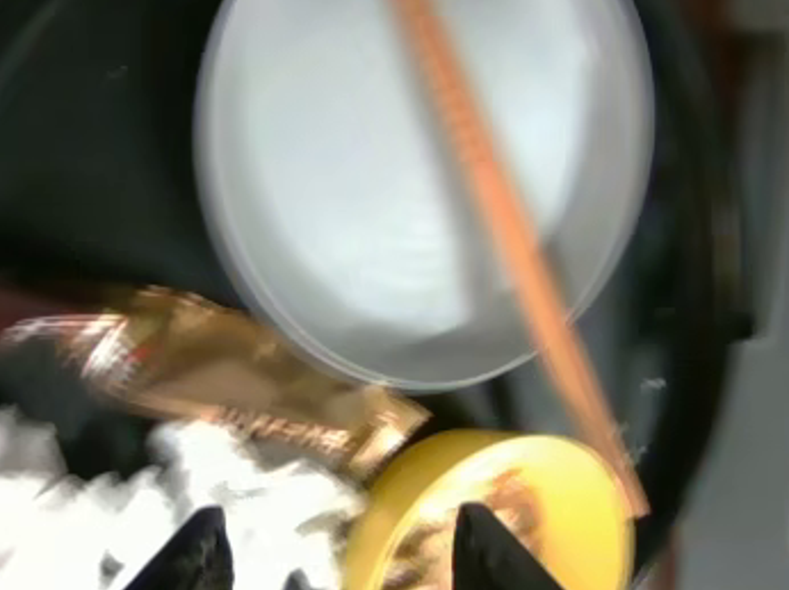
The round black tray at 35,169 sits 17.5 centimetres from the gripper's fingertips.
Given the white plate at 350,233 and the yellow bowl at 566,474, the closer one to the gripper is the white plate.
